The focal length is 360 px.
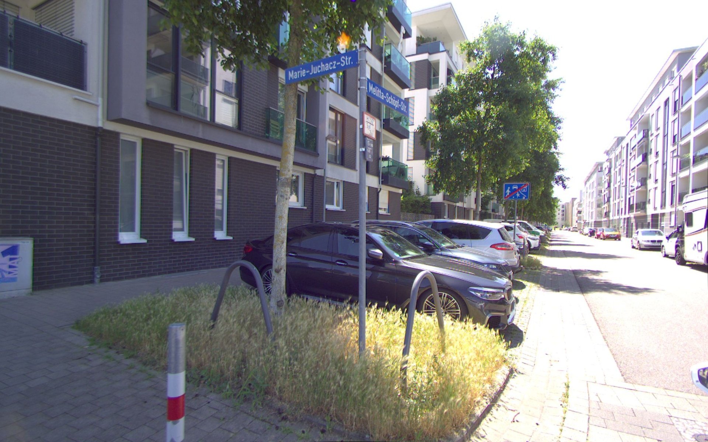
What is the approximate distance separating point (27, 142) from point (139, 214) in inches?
92.9

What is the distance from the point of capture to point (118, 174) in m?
7.94

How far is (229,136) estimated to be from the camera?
9.56 m

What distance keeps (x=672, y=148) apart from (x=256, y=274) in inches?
1657

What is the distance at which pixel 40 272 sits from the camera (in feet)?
21.5

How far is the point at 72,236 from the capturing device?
6.96 metres

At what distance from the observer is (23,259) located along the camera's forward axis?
6.04 metres

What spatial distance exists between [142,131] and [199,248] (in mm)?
3011

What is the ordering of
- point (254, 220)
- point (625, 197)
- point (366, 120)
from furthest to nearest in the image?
1. point (625, 197)
2. point (254, 220)
3. point (366, 120)

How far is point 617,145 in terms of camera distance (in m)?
61.9

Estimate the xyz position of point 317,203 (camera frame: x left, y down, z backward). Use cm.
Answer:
(155, -75, -1433)

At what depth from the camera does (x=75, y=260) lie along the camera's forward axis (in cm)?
702

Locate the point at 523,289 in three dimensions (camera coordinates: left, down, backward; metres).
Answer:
(-3.88, 1.48, -8.44)

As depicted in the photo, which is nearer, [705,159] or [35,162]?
[35,162]

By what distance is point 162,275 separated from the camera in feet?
27.0

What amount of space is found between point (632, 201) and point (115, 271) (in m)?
66.5

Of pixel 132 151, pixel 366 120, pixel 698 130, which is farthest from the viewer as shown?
pixel 698 130

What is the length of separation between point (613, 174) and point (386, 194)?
6425 centimetres

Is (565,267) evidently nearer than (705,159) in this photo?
Yes

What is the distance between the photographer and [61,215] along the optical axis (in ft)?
22.4

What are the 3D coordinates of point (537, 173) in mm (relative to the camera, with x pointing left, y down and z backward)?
(-11968, -3195, -24017)

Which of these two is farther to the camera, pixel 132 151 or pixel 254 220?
pixel 254 220

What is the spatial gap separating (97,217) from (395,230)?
236 inches
